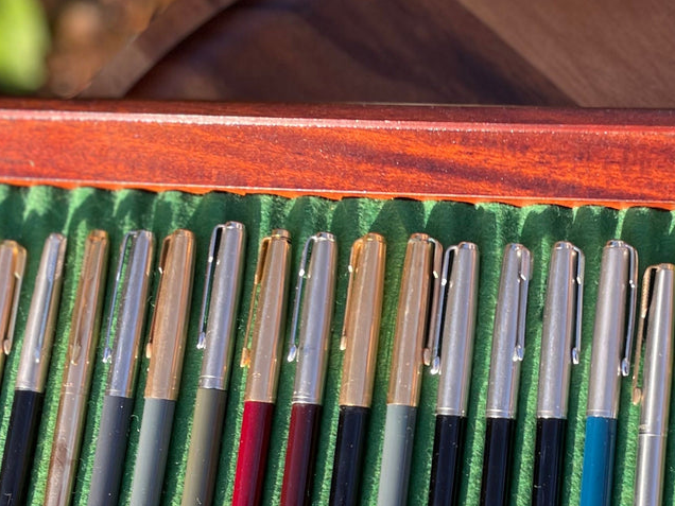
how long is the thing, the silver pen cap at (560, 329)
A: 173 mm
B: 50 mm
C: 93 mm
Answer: B
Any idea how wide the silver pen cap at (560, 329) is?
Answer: 12 mm
